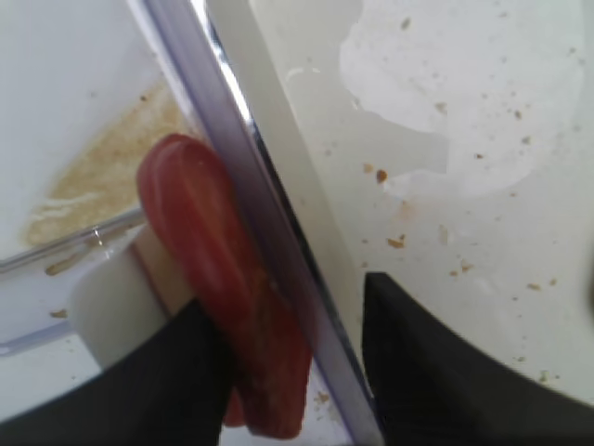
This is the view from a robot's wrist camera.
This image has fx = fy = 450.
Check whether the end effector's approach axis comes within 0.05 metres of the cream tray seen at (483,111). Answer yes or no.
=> No
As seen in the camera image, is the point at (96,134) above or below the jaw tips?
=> Above
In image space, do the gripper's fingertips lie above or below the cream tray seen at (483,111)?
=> Below
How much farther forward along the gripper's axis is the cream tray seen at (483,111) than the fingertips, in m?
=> About 0.038 metres
